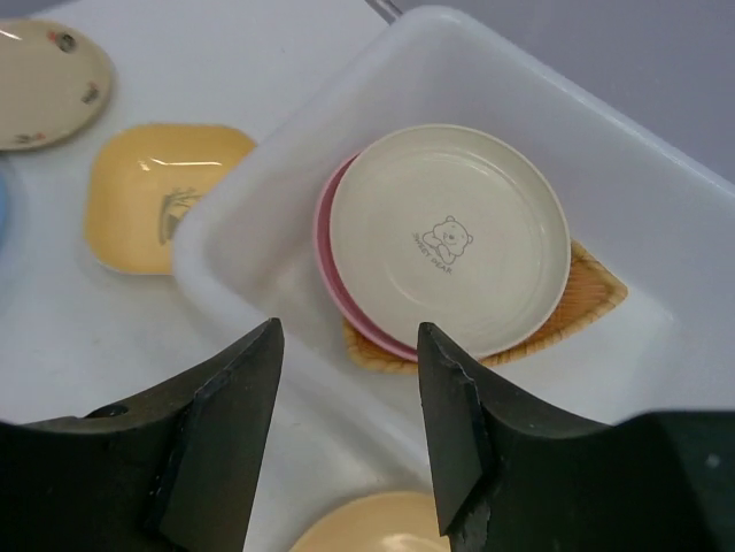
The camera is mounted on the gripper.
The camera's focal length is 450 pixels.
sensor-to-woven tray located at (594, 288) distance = 362 millimeters
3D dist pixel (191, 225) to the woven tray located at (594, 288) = 306 millimeters
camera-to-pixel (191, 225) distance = 264 millimeters
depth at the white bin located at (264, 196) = 298 millimeters
